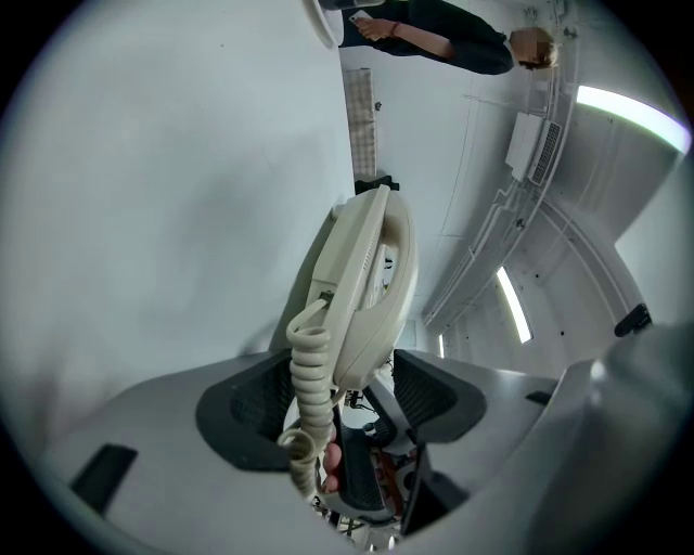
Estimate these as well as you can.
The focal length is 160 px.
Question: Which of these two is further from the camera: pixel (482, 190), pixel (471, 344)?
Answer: The farther one is pixel (471, 344).

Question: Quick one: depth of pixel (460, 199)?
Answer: It's about 2.69m away.

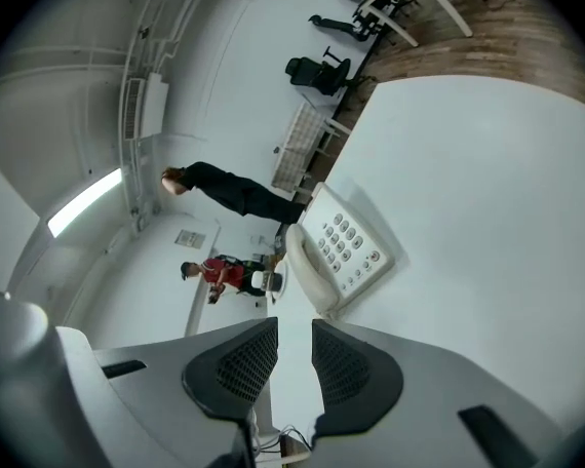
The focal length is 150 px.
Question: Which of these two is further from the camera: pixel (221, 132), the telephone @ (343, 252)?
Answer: The farther one is pixel (221, 132).

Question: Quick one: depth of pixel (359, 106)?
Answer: It's about 1.76m away.

